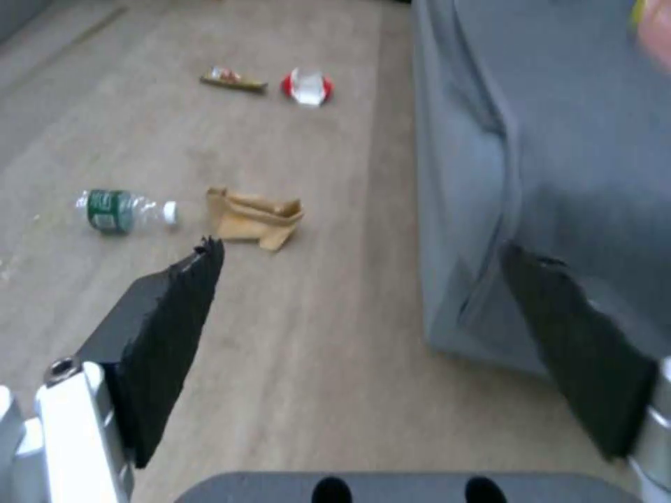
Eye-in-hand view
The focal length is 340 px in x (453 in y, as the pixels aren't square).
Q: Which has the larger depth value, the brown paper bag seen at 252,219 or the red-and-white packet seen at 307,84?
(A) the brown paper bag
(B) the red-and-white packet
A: (B) the red-and-white packet
